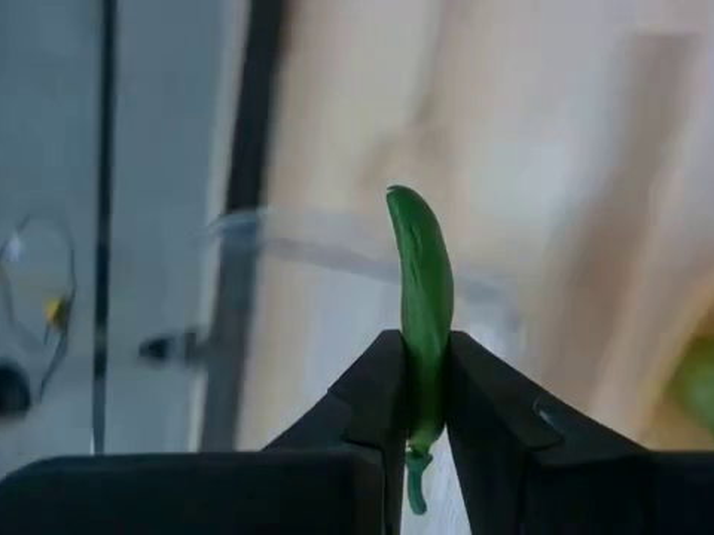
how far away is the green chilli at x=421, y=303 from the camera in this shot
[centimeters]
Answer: 9.9
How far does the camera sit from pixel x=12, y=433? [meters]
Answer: 2.242
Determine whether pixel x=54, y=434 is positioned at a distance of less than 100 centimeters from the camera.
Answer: no
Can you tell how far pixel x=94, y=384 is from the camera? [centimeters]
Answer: 190.1
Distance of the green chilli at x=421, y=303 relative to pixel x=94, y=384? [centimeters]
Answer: 212.2
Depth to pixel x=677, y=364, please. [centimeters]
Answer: 19.1
